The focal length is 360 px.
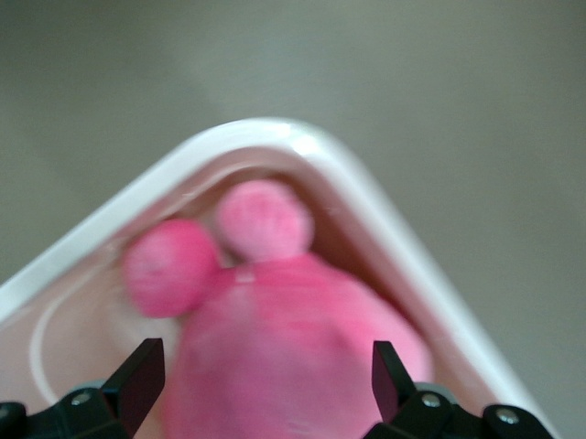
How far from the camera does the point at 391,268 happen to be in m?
0.27

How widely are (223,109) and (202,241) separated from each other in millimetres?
129

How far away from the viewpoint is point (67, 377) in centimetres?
26.1

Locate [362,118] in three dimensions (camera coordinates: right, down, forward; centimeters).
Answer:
(5.9, -9.1, 31.4)

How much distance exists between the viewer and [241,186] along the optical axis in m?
0.22

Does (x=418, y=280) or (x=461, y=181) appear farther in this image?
(x=461, y=181)

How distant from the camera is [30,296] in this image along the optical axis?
19.0 centimetres

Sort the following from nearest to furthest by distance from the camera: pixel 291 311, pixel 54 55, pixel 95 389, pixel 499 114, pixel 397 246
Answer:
pixel 95 389 → pixel 291 311 → pixel 397 246 → pixel 54 55 → pixel 499 114

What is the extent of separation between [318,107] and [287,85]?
0.104ft

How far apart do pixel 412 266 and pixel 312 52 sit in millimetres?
197

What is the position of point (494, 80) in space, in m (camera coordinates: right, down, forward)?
(0.183, -0.129, 0.322)

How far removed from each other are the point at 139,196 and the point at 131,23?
0.18 m

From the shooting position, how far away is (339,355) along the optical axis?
0.613 ft

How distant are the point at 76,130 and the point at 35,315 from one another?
14.7 cm

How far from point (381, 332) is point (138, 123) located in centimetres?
24.6

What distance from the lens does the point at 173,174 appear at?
199mm

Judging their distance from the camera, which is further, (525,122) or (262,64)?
(525,122)

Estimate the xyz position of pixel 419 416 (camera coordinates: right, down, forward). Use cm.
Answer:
(3.5, 5.5, 9.8)

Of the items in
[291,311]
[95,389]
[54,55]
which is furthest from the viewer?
[54,55]

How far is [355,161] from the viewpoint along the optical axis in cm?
30.5

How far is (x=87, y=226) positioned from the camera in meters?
0.19

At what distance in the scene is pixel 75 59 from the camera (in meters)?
0.28

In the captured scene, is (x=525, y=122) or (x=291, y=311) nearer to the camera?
(x=291, y=311)
